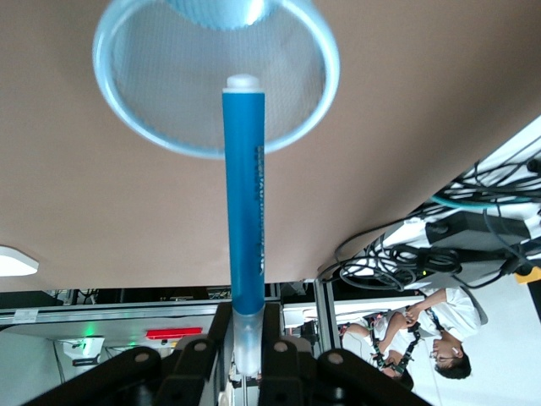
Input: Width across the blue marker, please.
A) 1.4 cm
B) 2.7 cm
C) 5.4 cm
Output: A)
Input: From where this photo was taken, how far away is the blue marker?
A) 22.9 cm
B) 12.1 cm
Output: B)
